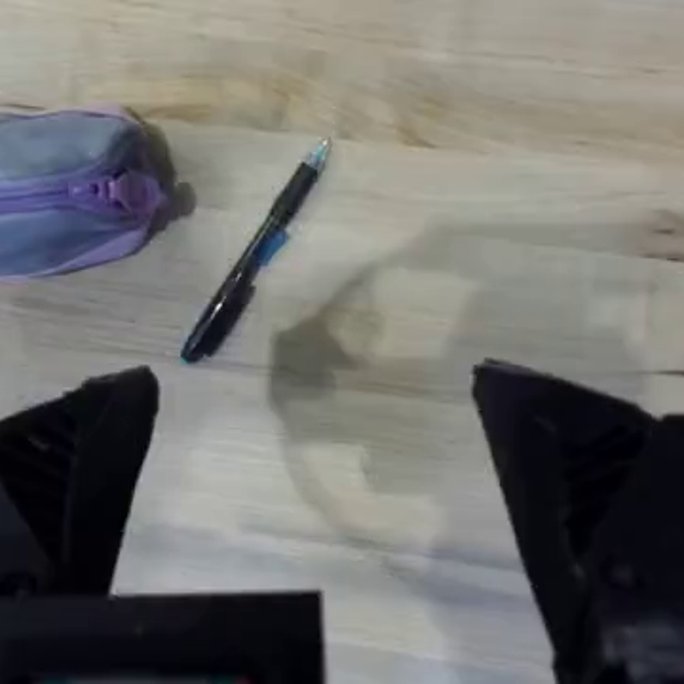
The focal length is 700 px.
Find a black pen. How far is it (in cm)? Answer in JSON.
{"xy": [232, 295], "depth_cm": 38.6}
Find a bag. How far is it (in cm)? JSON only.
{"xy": [4, 196], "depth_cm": 30.7}
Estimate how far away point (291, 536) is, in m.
0.396
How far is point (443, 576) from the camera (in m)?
0.388
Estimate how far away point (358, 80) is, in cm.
37.7
